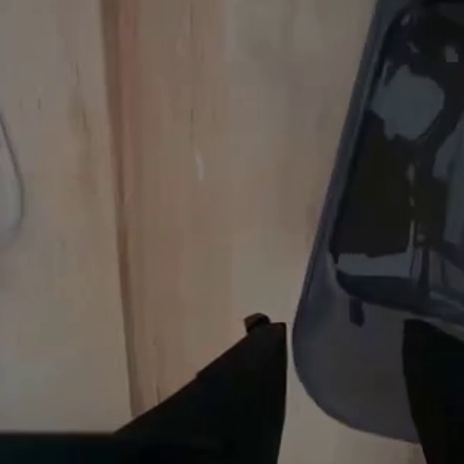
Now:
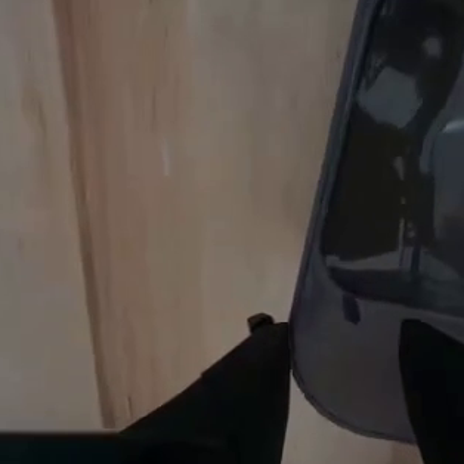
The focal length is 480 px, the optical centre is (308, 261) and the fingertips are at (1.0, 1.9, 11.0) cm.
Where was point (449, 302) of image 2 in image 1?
[458, 310]
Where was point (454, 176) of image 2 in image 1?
out of view
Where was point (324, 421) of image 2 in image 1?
[337, 423]
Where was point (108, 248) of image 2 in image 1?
[143, 252]
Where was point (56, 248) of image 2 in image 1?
[95, 251]
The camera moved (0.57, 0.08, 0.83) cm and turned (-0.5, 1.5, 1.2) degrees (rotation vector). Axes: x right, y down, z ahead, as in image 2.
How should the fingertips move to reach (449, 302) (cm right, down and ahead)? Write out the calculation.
In image 1: (458, 310)
Lens distortion: small
Corrected for the turn = (458, 310) rotated by (0.5, -1.5, -1.2) degrees = (445, 302)
Shift in x = 445 − 449 = -4 px, too small to triangulate
Estimated depth ≈ 19.3 cm
Right of the camera = (x − centre x) × depth ÷ focal length = (449 − 308) × 19.3 ÷ 480 = 5.7 cm
Down from the camera = (y − centre y) × depth ÷ focal length = (302 − 261) × 19.3 ÷ 480 = 1.6 cm
Offset = (right, down, depth) − fingertips = (5.7, 1.6, 19.3) − (1.0, 1.9, 11.0) = (4.7, -0.3, 8.3) cm
Would closing now pinch that exact spot? no
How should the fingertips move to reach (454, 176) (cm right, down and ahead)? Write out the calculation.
In image 1: out of view, so can't triangulate
Estimated depth ≈ 18.2 cm
Right of the camera = (x − centre x) × depth ÷ focal length = (454 − 308) × 18.2 ÷ 480 = 5.5 cm
Down from the camera = (y − centre y) × depth ÷ focal length = (176 − 261) × 18.2 ÷ 480 = -3.2 cm
Offset = (right, down, depth) − fingertips = (5.5, -3.2, 18.2) − (1.0, 1.9, 11.0) = (4.5, -5.1, 7.2) cm
Would closing now pinch that exact spot? no
